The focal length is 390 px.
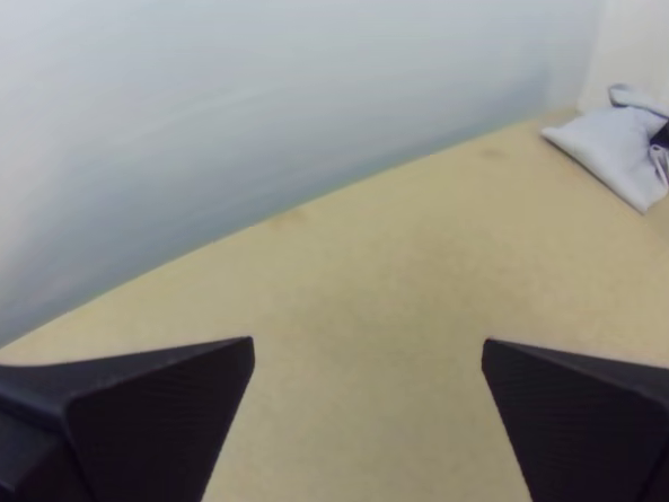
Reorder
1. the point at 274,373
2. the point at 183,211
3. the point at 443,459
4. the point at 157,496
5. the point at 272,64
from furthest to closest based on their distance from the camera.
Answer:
the point at 183,211
the point at 272,64
the point at 274,373
the point at 443,459
the point at 157,496

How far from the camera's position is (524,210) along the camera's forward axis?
44.0cm

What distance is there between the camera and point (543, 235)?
1.348ft

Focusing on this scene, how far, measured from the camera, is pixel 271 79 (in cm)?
46.0

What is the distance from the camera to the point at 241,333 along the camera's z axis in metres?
0.347

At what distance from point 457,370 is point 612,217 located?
329 millimetres

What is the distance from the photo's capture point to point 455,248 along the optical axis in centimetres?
40.3

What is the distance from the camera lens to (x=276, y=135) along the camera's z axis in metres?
0.520

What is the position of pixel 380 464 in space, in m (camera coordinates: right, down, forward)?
(0.033, 0.163, 0.264)

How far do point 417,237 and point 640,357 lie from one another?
0.914ft

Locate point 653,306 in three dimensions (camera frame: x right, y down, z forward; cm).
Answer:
(36.4, 6.5, 33.2)

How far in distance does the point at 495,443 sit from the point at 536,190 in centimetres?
34.2

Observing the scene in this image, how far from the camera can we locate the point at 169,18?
1.120ft

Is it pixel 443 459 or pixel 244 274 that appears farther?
pixel 244 274

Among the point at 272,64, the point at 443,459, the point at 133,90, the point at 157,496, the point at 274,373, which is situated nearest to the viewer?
the point at 157,496

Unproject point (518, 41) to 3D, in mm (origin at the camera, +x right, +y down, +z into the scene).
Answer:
(350, -412, 617)

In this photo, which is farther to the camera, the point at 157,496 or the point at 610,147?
the point at 610,147

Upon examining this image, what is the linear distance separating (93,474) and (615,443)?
0.084 meters

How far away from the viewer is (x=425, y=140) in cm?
67.8

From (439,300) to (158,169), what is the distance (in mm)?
373

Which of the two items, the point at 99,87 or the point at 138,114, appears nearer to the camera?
the point at 99,87

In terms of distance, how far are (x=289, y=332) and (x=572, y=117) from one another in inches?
25.13

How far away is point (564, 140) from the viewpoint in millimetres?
508
